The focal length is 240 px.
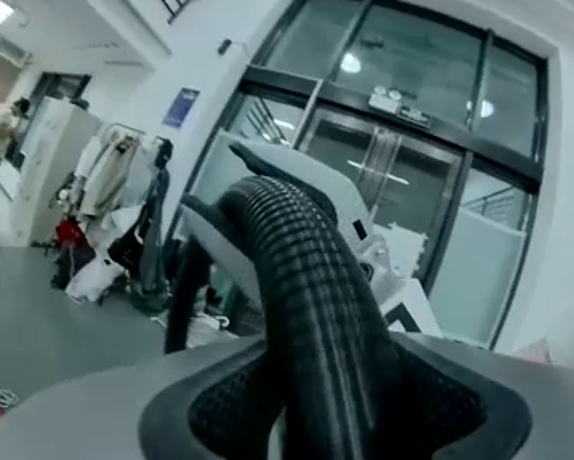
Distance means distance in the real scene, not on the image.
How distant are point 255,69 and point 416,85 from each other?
184.0 cm

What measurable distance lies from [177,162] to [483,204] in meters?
3.128

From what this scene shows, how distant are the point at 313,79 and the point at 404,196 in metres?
1.564

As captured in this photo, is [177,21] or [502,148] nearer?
[502,148]

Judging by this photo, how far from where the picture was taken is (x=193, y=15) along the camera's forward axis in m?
2.506

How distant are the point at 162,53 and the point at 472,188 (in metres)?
3.862

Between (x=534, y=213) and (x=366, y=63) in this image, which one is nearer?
(x=534, y=213)

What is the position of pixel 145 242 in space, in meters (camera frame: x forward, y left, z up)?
(2.082, 1.257, -0.120)

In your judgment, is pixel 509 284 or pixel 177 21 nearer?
pixel 509 284

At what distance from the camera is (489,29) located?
6.004ft

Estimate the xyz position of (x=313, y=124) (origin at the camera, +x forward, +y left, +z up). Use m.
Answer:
(2.336, -0.244, 1.081)

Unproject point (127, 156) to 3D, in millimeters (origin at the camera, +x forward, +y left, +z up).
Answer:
(1934, 1393, 607)

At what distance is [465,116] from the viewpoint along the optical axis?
2040 millimetres

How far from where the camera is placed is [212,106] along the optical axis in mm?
2384

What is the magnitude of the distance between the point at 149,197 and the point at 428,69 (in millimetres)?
3268

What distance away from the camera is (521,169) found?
1713 millimetres

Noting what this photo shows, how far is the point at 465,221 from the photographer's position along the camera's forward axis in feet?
6.407

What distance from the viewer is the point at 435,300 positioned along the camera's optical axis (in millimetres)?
1997

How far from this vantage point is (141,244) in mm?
2081

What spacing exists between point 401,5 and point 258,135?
2636 millimetres

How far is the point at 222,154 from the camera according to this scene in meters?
2.595
